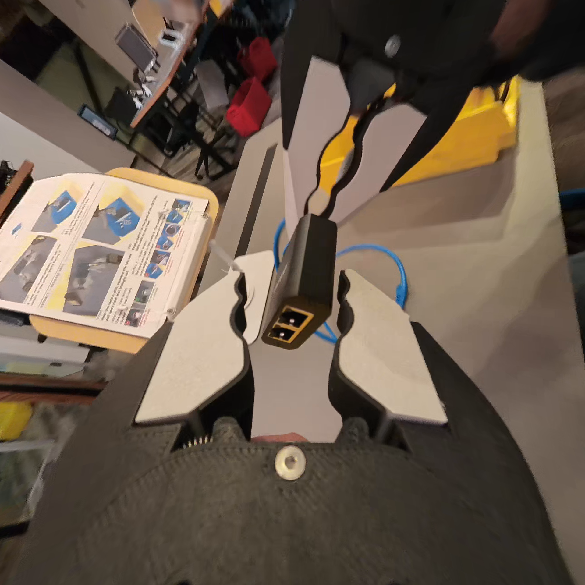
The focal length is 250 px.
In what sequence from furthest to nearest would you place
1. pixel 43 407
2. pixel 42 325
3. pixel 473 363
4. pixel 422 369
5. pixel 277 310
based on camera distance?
pixel 43 407, pixel 42 325, pixel 473 363, pixel 277 310, pixel 422 369

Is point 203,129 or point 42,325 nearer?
point 42,325

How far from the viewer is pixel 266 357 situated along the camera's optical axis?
485 mm

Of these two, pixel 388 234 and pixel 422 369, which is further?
pixel 388 234

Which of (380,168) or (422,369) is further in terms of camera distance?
(380,168)

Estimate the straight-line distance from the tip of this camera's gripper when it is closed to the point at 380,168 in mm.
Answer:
78

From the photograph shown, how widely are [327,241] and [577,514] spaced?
323 mm

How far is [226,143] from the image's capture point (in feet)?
9.91

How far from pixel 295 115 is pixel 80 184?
0.56m

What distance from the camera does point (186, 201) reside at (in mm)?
487

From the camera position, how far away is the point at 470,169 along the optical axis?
0.37 metres

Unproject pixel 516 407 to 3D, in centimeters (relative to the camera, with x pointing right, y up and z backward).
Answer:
(23.0, -11.8, -25.2)

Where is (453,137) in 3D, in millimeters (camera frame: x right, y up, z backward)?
(210, 202, -320)

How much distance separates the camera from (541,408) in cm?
24.1

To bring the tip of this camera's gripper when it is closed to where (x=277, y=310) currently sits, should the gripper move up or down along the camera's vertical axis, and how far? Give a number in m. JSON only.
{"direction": "down", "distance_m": 0.018}

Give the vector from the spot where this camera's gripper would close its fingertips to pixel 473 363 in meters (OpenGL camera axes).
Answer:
(0.210, -0.093, -0.143)

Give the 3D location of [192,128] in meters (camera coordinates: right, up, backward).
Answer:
(-1.019, 1.678, -2.506)

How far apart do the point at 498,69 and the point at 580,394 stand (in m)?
0.29

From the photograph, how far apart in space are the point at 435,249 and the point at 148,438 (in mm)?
398

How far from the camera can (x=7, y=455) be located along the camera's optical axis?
4.13 m

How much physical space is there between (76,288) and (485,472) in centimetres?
54.8

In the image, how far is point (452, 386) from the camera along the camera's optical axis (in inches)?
2.66

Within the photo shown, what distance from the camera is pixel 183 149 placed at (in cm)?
420.9

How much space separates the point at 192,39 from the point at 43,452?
16.029 ft

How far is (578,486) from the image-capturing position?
0.21 metres

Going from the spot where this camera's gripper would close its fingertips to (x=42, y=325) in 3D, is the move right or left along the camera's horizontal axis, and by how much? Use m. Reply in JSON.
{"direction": "left", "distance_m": 0.407}

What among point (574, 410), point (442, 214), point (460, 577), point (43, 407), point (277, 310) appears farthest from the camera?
point (43, 407)
